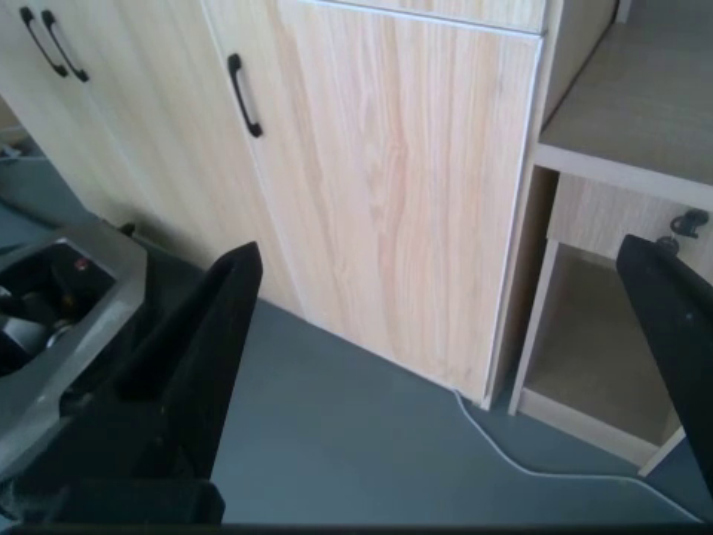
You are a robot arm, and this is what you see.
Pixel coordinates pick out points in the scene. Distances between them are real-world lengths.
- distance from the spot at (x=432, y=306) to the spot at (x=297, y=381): 16.0 inches
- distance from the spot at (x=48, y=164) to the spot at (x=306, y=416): 45.1 inches
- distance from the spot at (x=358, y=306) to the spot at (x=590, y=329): 19.3 inches
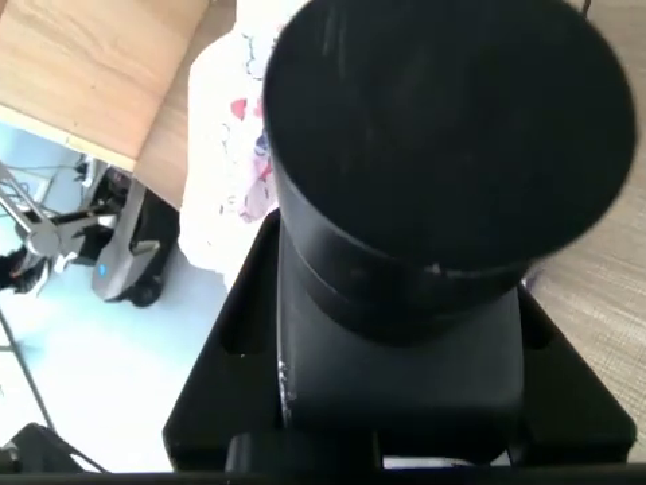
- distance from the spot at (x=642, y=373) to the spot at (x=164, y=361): 59.8 inches
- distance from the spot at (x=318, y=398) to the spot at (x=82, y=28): 30.7 inches
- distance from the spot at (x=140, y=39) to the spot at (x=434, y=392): 32.0 inches
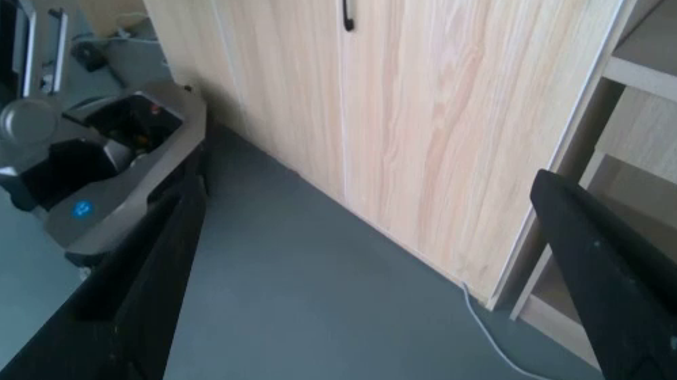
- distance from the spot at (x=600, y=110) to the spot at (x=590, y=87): 2.6 inches
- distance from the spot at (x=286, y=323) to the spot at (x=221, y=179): 19.2 inches
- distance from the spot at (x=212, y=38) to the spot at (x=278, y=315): 27.3 inches
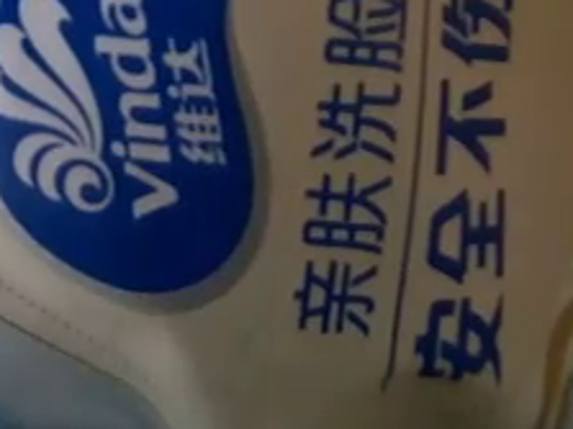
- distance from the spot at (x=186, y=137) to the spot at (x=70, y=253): 0.5 inches
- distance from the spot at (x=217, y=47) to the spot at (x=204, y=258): 0.7 inches
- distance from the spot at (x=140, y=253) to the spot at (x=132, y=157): 0.3 inches
